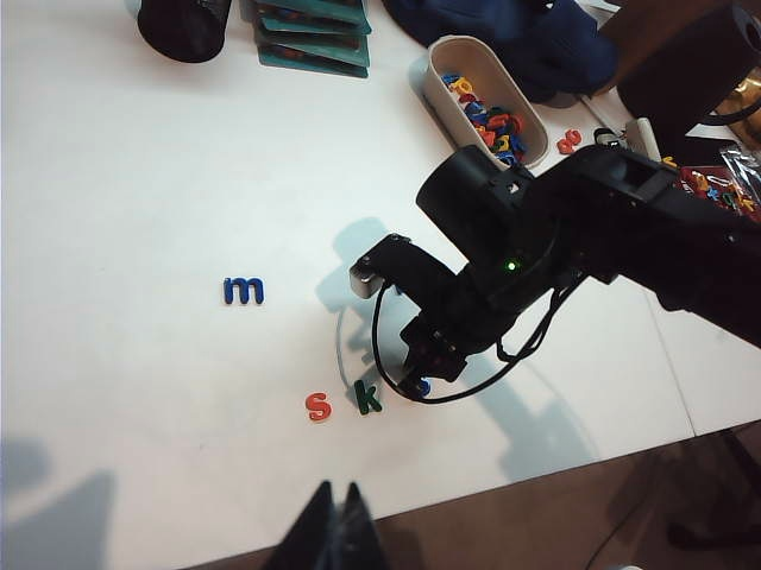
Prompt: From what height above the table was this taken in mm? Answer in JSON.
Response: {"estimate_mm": 465}

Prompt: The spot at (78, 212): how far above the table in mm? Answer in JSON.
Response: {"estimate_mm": 0}

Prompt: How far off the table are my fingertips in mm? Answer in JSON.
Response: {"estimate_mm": 368}

